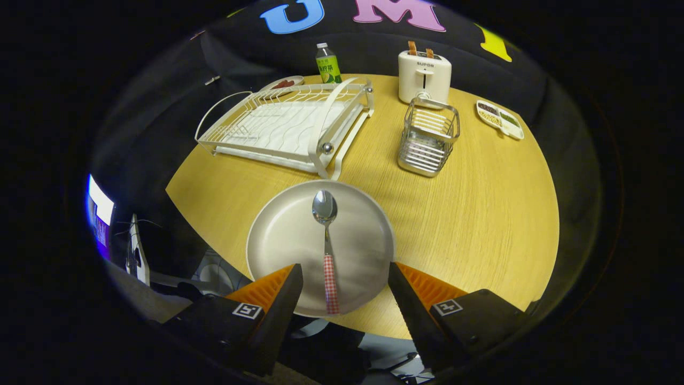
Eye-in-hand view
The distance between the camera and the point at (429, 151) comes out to 8 inches.
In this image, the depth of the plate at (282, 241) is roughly 9 inches.
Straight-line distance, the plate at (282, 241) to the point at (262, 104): 22 inches.
